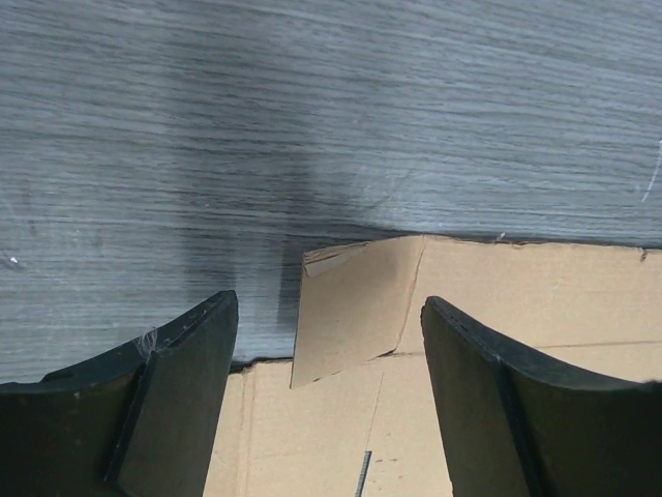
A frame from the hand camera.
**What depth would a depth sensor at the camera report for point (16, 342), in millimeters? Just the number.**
141

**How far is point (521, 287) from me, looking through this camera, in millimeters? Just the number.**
194

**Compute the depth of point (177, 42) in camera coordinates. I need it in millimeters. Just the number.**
120

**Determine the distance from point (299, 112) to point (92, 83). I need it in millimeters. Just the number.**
62

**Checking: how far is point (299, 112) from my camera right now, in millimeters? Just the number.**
137

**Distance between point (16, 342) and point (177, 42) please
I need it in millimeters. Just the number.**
117

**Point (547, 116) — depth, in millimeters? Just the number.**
162

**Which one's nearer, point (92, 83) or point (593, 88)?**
point (92, 83)

